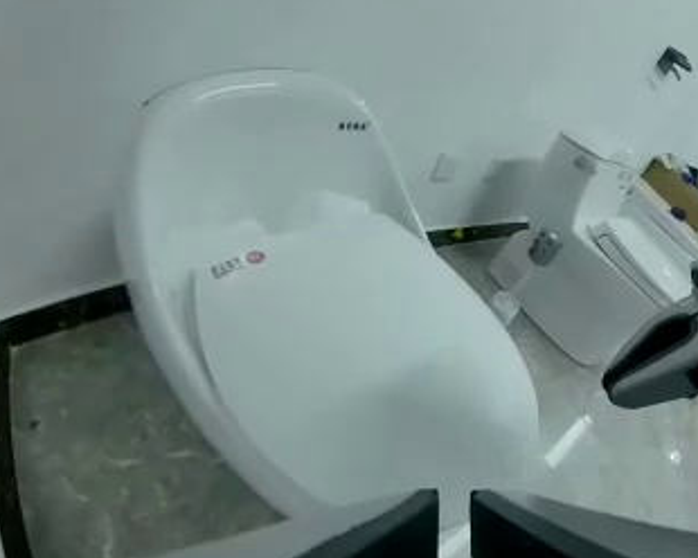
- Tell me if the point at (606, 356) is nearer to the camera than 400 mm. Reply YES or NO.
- NO
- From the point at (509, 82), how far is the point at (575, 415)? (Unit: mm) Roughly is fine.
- About 1077 mm, straight-line.
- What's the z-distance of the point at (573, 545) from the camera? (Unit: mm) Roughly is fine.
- About 49 mm.
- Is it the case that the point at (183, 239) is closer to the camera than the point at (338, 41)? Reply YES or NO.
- YES
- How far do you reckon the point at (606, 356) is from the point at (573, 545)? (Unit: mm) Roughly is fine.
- approx 1271 mm
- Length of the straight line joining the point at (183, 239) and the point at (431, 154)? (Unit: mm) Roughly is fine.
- Somewhere around 783 mm.
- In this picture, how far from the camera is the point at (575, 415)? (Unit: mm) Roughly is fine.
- Looks like 867 mm.
